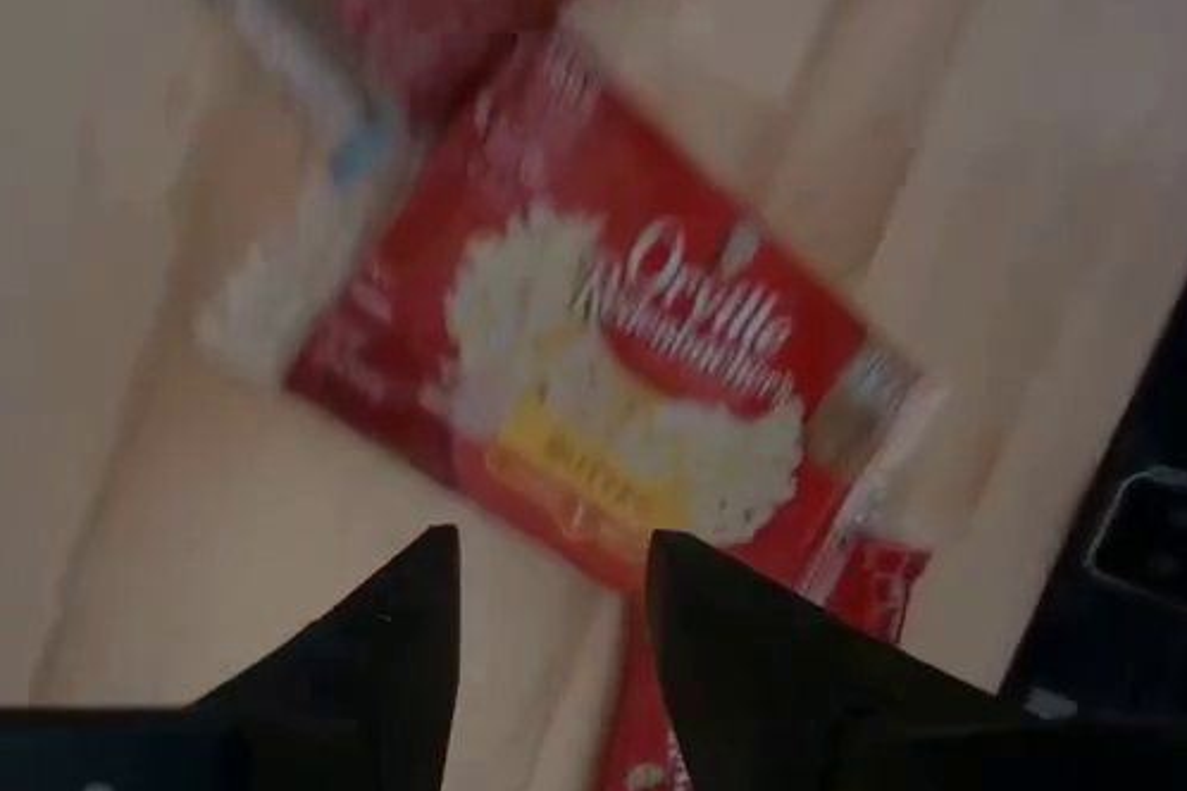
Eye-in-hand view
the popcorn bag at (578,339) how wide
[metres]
0.10
